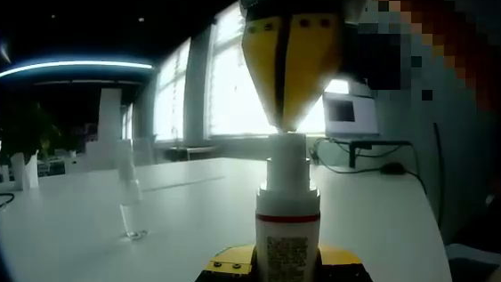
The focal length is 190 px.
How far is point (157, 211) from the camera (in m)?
0.271
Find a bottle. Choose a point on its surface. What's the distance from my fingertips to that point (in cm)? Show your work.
Where the fingertips would meet: pixel (274, 237), depth ≈ 12.4 cm
Bottle: pixel (286, 198), depth ≈ 7.4 cm
Ahead = object depth − fingertip depth = 7.4 − 12.4 = -5.0 cm
Right of the fingertips ≈ 0.6 cm
Down from the fingertips ≈ -3.7 cm
Total distance = √(ahead² + right² + down²) = √((-5.0)² + 0.6² + (-3.7)²) = 6.2 cm
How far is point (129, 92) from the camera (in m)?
3.780
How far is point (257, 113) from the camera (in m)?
1.867
